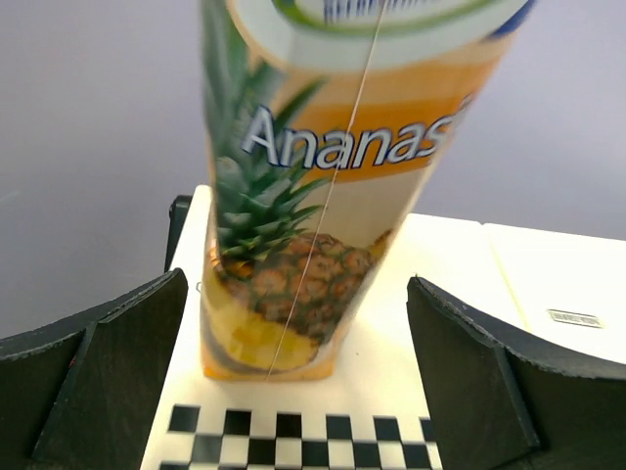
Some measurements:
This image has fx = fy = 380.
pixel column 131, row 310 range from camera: 10.4 centimeters
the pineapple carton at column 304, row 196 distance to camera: 9.4 centimeters
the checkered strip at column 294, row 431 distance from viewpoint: 17.9 centimeters
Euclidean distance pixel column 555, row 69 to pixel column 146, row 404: 37.0 centimeters
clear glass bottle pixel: no clear glass bottle visible
